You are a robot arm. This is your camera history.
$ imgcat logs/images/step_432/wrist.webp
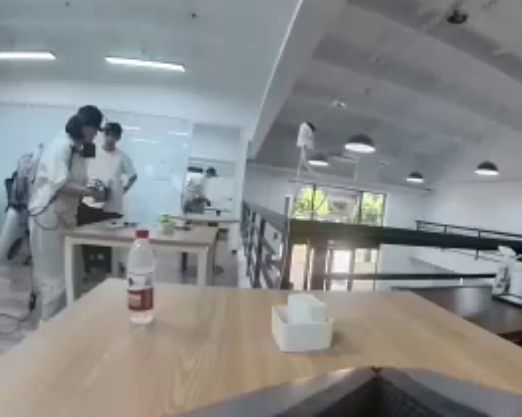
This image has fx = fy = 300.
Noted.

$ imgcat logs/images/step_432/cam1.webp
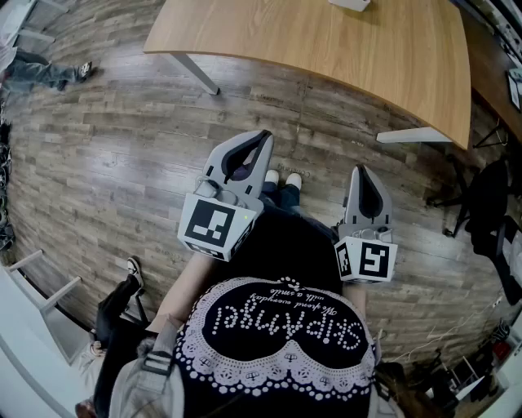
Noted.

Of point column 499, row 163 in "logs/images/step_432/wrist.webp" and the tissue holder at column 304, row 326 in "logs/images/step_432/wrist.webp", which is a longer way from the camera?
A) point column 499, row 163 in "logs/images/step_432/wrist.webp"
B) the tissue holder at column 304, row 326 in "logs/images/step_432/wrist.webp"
A) point column 499, row 163 in "logs/images/step_432/wrist.webp"
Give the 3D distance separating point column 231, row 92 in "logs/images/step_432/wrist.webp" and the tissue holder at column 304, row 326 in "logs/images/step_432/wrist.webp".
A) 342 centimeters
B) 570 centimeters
B) 570 centimeters
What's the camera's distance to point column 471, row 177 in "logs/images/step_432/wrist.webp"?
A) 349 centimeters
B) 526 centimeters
B) 526 centimeters
